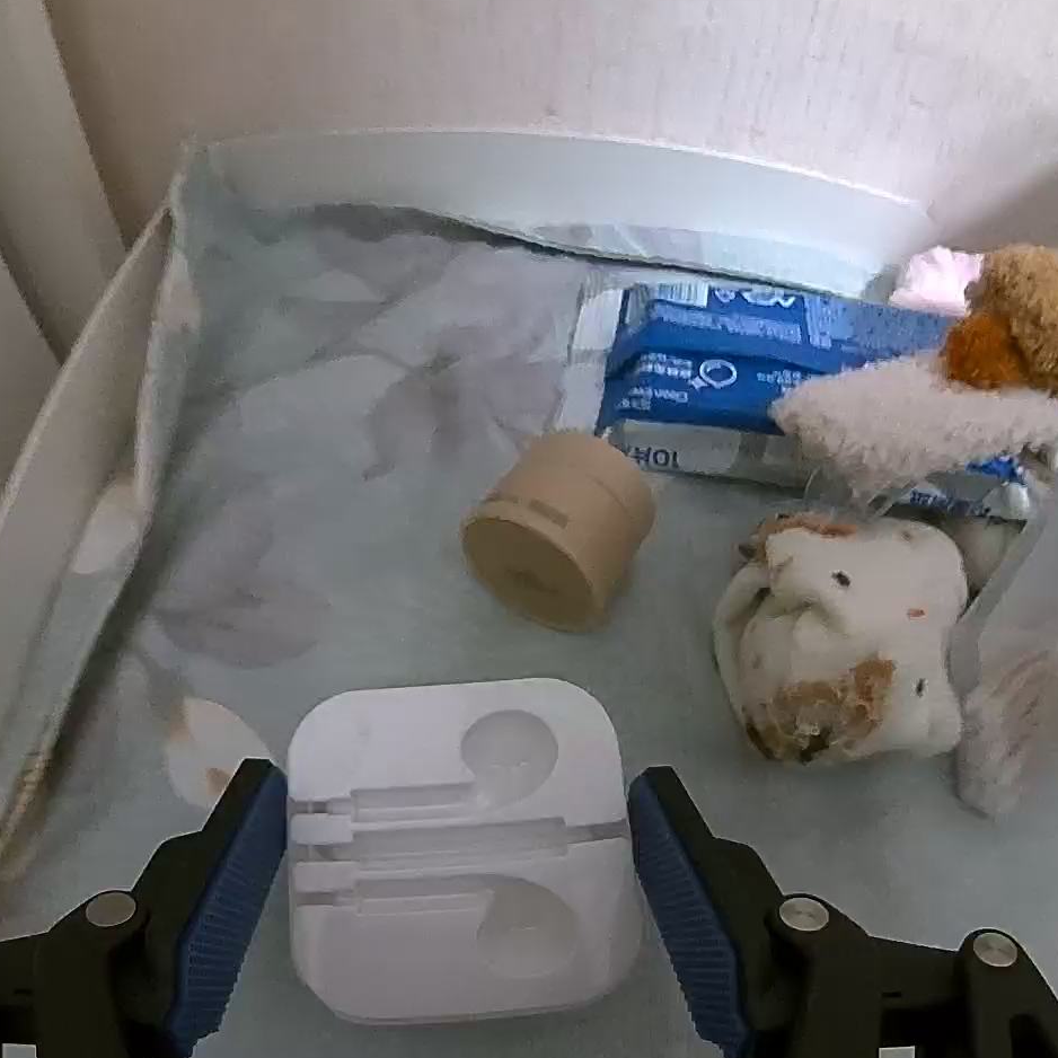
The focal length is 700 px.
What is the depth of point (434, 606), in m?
0.154
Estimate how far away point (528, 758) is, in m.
0.115
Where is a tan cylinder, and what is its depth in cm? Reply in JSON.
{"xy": [562, 544], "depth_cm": 13.2}
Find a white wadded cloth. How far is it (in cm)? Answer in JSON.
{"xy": [844, 634], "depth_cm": 11.4}
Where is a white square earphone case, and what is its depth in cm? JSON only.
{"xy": [460, 848], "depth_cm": 10.6}
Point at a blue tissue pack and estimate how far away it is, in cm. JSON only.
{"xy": [731, 363], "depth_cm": 16.1}
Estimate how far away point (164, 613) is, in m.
0.151
